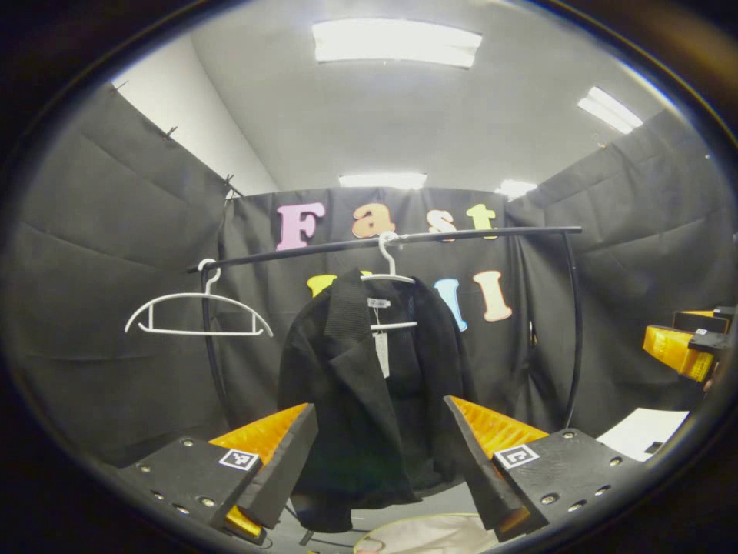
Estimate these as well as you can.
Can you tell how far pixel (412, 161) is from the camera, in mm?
The camera is 2769 millimetres from pixel (412, 161).
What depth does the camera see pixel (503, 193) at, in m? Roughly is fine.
Roughly 1.32 metres.
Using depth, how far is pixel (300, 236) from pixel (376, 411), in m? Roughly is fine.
Approximately 1.26 metres.
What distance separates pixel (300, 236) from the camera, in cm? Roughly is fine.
It's about 137 centimetres away.
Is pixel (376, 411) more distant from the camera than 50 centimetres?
No
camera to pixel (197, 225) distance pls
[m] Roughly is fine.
Its depth is about 1.09 metres.
